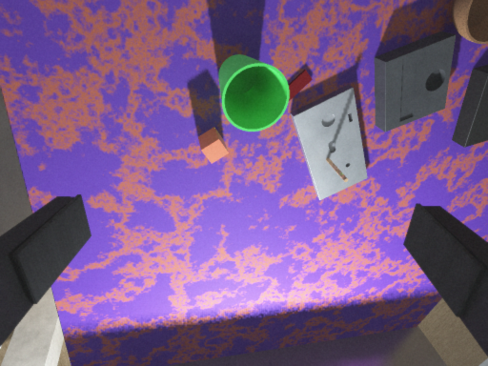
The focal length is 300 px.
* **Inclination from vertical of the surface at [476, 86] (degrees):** 0
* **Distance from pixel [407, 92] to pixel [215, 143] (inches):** 12.7
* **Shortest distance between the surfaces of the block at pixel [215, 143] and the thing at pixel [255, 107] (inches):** 2.0
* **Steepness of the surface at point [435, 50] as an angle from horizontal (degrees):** 0
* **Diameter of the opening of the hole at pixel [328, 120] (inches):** 0.9
